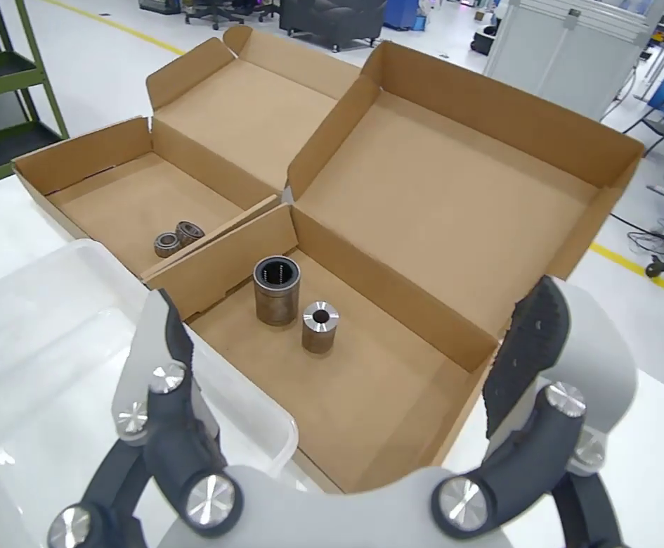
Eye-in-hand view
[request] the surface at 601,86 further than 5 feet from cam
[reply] Yep.
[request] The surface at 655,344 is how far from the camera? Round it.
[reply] 4 feet.
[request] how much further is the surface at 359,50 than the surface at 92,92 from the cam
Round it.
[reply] 4 feet.
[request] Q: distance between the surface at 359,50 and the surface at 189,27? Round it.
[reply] 5 feet.
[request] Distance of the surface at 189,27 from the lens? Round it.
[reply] 10 feet.
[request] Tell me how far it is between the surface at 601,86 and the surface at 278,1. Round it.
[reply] 11 feet.
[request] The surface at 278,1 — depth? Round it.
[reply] 12 feet.
